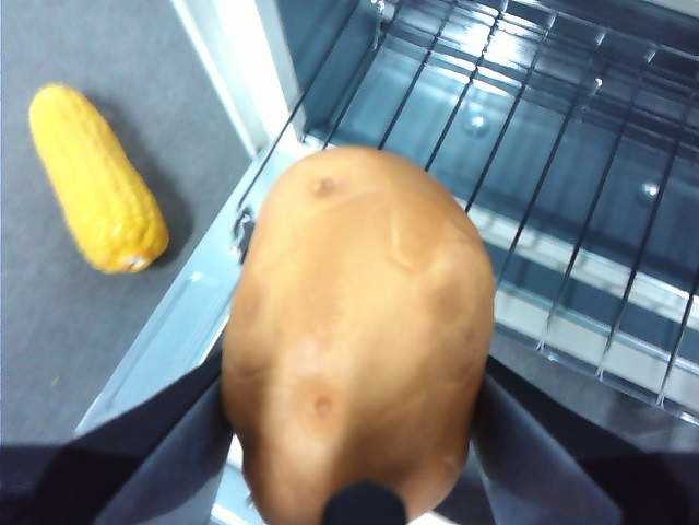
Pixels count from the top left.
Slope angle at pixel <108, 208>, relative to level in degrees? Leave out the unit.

5

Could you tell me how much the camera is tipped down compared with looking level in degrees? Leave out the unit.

72

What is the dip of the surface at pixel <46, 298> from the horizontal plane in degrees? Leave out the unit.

0

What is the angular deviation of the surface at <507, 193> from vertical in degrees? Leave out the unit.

85

